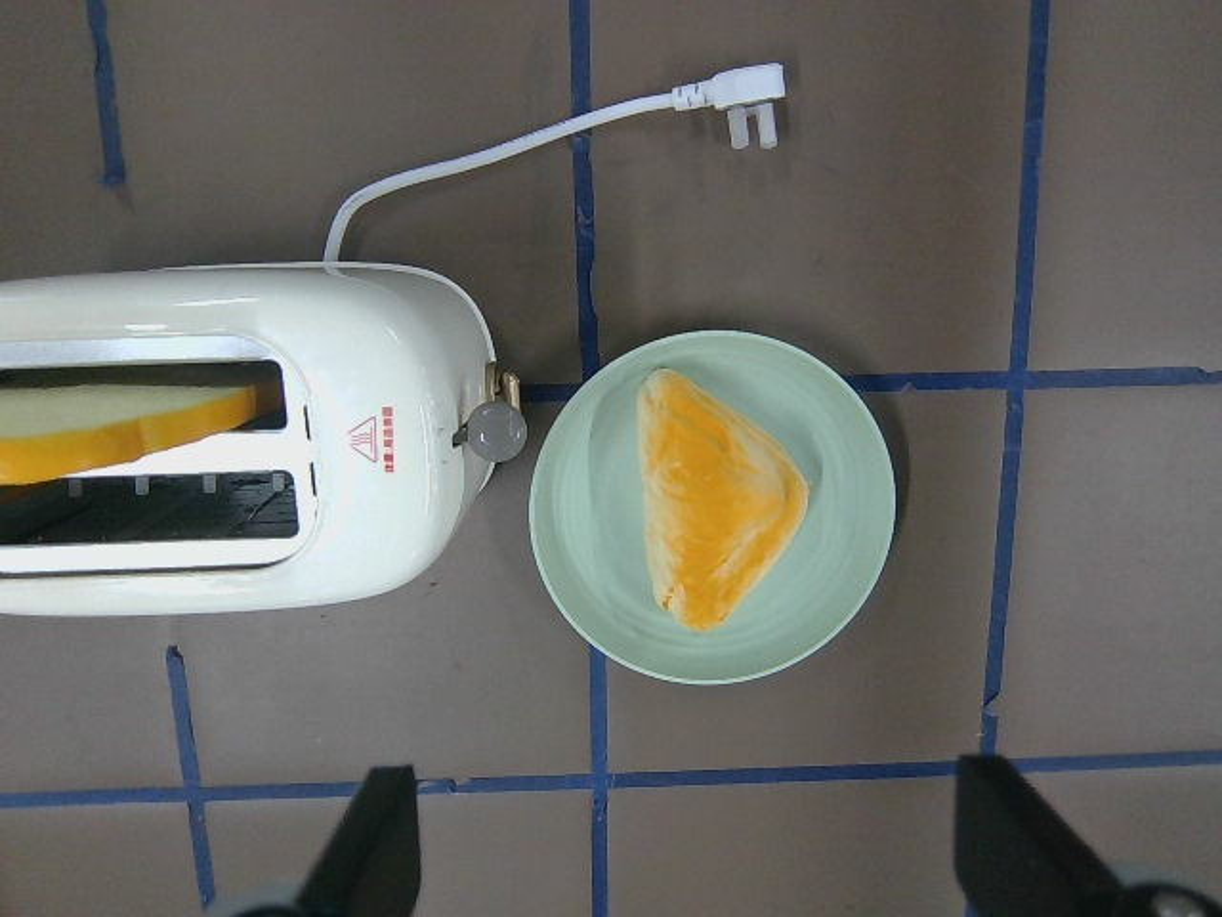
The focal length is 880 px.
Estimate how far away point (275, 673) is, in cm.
51.9
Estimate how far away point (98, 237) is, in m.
0.464
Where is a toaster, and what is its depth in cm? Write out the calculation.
Pixel: (325, 501)
Edge pixels: (255, 267), (265, 607)
Size in pixels = sqrt((265 - 255)^2 + (607 - 267)^2) = 340 px
Real size ≈ 12.9 cm
Depth = focal length * real size / size in pixels = 880 * 12.9 / 340 = 33.4 cm
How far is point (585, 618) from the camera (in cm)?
49.5
